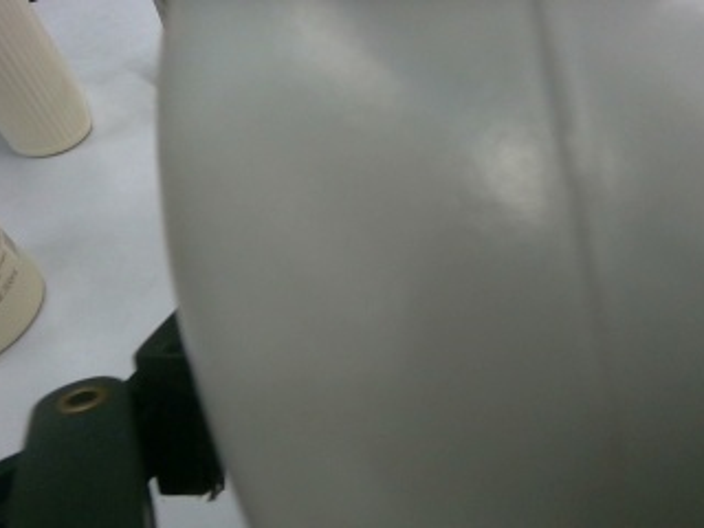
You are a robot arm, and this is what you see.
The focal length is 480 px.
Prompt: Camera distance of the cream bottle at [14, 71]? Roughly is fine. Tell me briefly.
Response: Along the camera's viewing axis, the cream bottle at [14, 71] is 31 cm out.

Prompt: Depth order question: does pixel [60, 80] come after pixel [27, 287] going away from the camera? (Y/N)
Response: Y

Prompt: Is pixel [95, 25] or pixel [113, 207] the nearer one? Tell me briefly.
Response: Checking pixel [95, 25] against pixel [113, 207], the one with less depth is pixel [113, 207].

